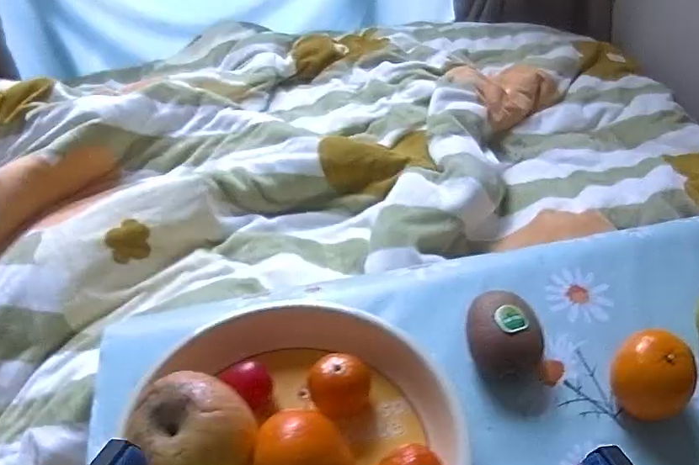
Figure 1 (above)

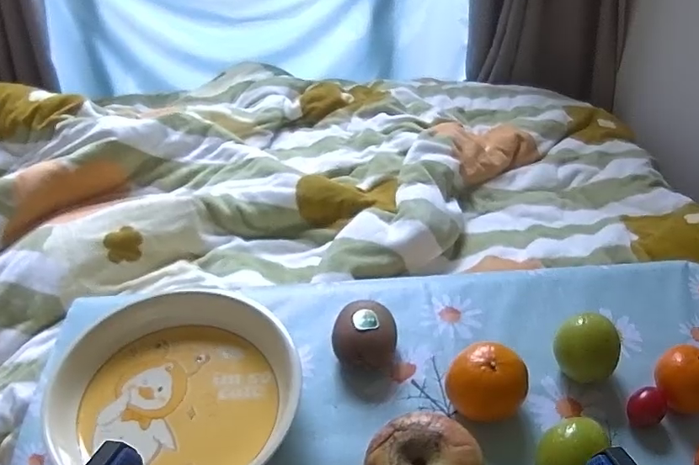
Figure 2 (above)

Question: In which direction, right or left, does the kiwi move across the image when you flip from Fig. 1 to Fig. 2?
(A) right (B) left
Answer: B

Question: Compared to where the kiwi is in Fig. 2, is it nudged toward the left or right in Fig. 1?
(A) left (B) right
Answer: B

